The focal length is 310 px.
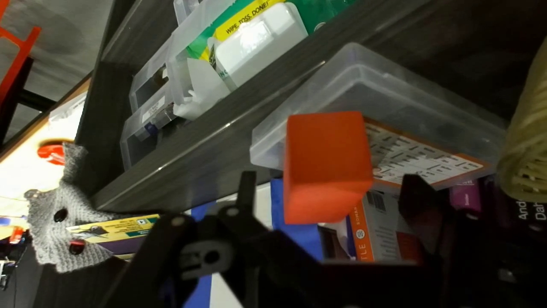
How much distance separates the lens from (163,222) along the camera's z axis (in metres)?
0.108

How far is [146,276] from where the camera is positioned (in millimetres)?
85

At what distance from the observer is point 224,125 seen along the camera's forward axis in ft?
0.704

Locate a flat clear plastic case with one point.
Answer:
[397,111]

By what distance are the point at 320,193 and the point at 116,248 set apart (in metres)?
0.399

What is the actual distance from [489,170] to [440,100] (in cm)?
10.2

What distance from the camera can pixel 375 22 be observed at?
0.141 meters

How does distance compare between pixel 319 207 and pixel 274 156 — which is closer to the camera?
pixel 319 207

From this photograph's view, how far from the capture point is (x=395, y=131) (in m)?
0.176

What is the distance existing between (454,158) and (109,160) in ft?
2.015

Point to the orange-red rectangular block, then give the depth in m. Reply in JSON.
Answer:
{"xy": [328, 167], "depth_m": 0.139}

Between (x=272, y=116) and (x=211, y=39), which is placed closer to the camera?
(x=272, y=116)

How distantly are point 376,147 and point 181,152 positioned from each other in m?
0.148

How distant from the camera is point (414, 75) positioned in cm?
16.7

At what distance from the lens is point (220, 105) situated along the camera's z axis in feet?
0.739

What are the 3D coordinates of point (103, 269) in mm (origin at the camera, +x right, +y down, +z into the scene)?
(-296, 202, 546)

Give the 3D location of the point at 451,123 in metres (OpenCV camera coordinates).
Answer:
(0.099, -0.017, 0.175)

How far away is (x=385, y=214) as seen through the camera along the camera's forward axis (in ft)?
0.976

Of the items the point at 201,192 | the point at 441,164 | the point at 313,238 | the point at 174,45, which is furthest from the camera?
the point at 174,45
